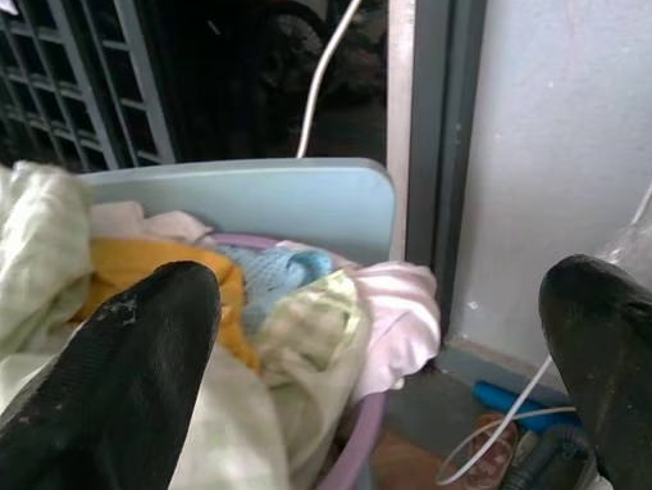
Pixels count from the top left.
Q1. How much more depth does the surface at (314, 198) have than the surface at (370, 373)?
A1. about 15 cm

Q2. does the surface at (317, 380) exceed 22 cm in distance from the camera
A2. yes

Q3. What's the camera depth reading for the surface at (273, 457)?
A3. about 25 cm

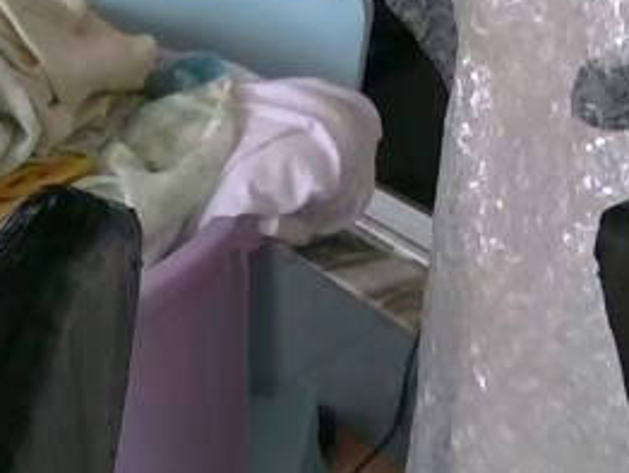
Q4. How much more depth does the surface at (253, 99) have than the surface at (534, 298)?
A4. about 22 cm

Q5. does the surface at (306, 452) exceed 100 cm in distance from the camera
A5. no

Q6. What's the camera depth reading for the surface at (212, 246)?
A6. about 46 cm

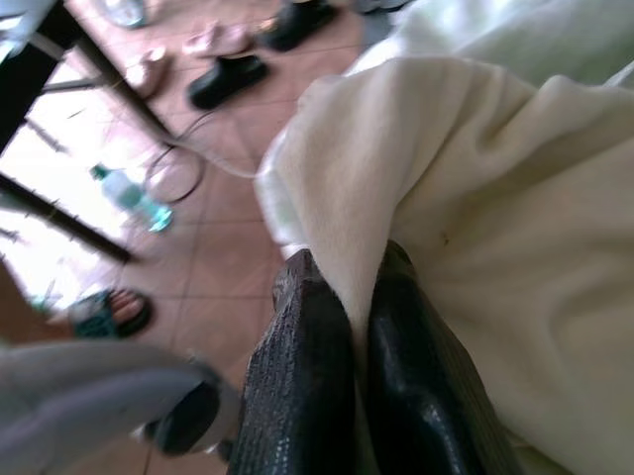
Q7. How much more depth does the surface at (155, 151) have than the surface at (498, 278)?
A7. about 100 cm

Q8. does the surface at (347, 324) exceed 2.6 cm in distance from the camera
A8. yes

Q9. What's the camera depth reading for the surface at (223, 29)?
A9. about 118 cm

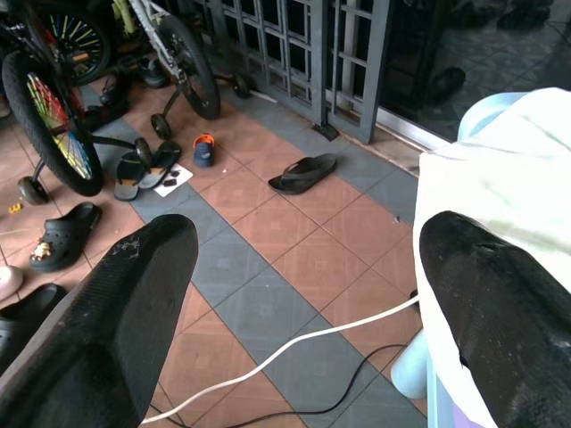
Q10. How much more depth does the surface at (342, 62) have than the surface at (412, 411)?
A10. about 41 cm

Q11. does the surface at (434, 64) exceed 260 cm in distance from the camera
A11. no

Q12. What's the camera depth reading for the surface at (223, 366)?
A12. about 85 cm

